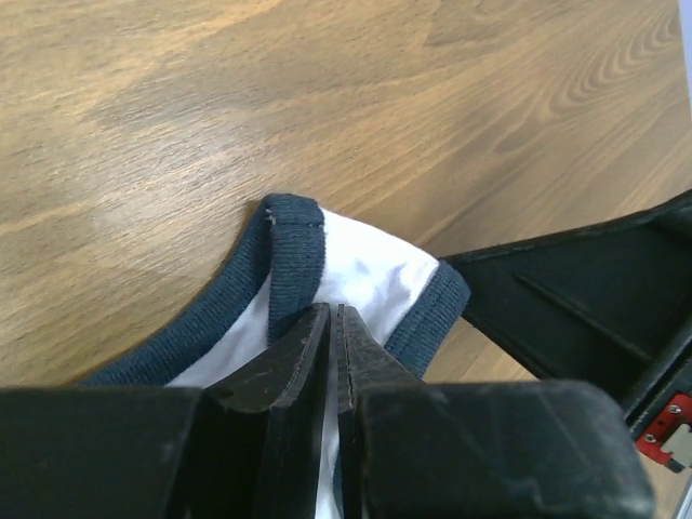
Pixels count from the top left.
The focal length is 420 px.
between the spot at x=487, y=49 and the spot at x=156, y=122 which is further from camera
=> the spot at x=487, y=49
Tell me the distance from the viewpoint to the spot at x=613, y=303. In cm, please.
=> 12.5 cm
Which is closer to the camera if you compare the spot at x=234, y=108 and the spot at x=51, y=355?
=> the spot at x=51, y=355
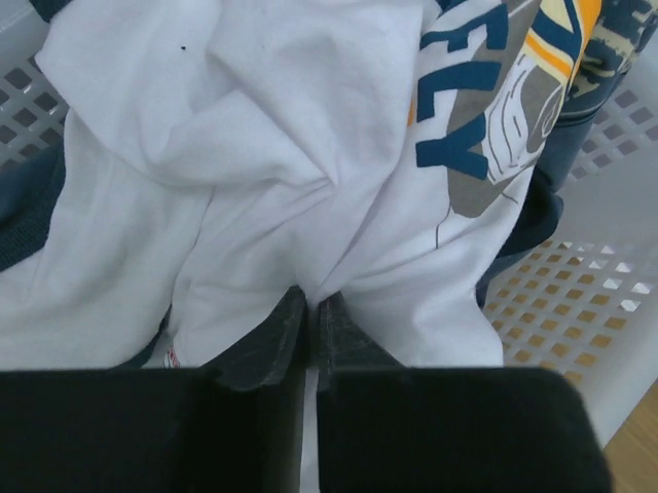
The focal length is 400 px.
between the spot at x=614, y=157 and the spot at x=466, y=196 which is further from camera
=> the spot at x=614, y=157
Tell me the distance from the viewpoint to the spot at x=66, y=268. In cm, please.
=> 14.9 cm
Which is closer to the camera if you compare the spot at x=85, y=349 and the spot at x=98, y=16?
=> the spot at x=98, y=16
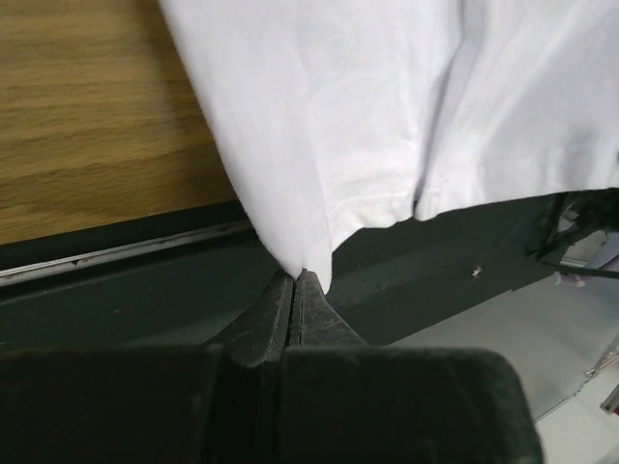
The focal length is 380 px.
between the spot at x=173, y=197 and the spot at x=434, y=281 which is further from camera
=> the spot at x=434, y=281
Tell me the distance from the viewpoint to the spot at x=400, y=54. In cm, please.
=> 16.1 cm
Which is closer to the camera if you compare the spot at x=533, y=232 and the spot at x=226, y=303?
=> the spot at x=226, y=303
